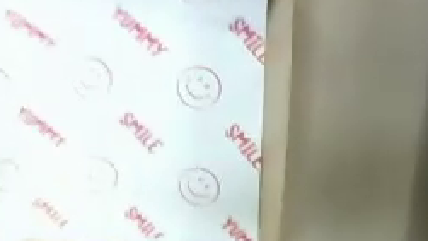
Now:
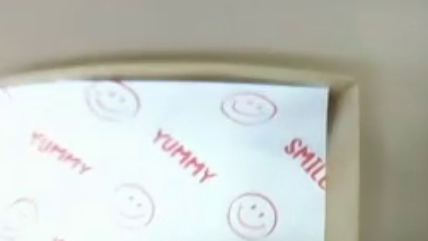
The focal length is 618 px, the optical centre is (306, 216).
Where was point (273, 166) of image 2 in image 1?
[218, 42]
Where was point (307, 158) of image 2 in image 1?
[249, 35]
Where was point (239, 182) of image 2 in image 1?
[188, 56]
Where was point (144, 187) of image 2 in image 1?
[104, 60]
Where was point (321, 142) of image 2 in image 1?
[261, 21]
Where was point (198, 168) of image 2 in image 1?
[152, 43]
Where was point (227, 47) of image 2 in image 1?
out of view
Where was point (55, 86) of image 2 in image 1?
out of view
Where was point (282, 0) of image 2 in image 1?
out of view
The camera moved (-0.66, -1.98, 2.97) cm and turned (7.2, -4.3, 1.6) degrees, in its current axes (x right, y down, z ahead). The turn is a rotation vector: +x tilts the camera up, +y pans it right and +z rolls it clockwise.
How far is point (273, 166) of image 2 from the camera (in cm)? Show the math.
Same point in image 1: (218, 42)
Lens distortion: too large to triangulate
Estimated depth ≈ 21.2 cm
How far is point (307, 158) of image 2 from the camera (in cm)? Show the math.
Same point in image 1: (249, 35)
Lens distortion: too large to triangulate
Estimated depth ≈ 21.1 cm
